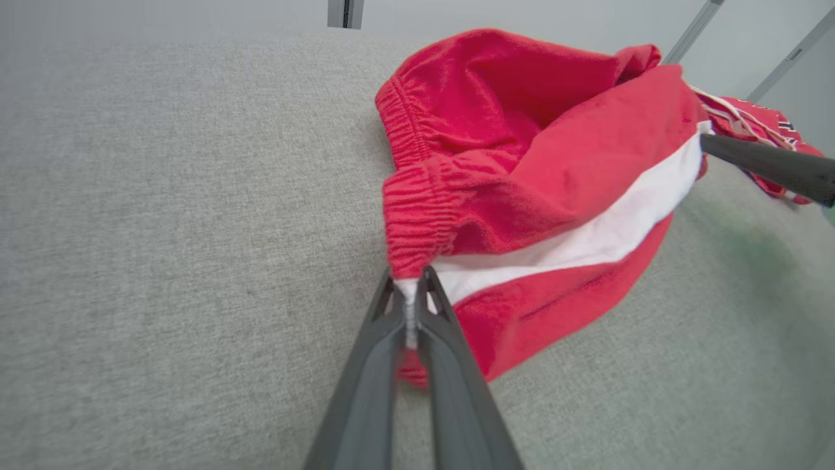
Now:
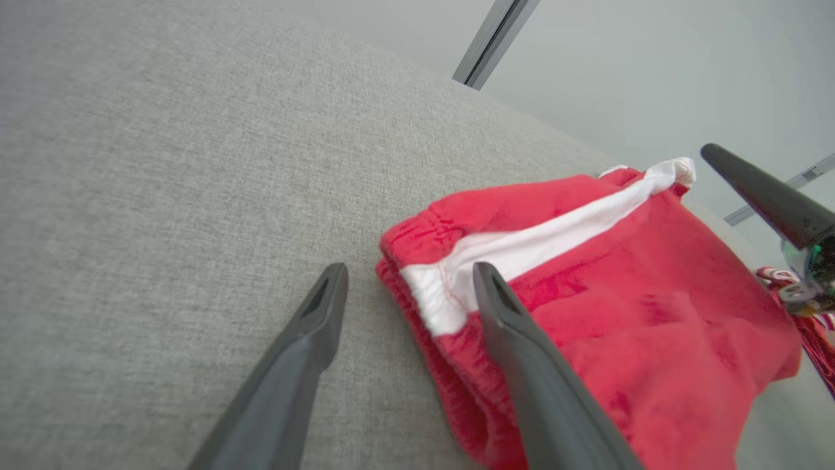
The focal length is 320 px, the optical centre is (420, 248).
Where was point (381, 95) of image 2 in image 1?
[181, 55]
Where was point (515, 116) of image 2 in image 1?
[352, 38]
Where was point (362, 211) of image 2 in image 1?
[150, 146]
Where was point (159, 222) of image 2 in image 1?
out of view
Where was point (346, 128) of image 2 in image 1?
[136, 89]
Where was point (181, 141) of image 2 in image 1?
out of view
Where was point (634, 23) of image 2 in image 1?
out of view
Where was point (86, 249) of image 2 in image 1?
out of view
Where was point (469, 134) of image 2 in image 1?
[286, 62]
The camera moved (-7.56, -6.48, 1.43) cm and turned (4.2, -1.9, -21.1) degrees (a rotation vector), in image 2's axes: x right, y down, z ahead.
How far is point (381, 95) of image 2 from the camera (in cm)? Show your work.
Match in image 1: (181, 55)
Lens distortion: too large to triangulate
Depth by eye ≈ 21.3 cm
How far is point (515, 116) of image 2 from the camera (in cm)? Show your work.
Match in image 1: (352, 38)
Lens distortion: small
Corrected for the turn = (352, 38) rotated by (-4.2, 1.9, 21.1) degrees = (438, 62)
Disparity in x = 438 - 515 = -77 px
Pixels from centre = 438 - 420 = 18 px
Depth = (focal length · move right - pixels from centre · move ahead) / disparity = (320 · (-7.56) - 18 · 1.43) / (-77) = (-2419.2 - 25.74) / (-77) = -2444.94 / (-77) = 31.8 cm
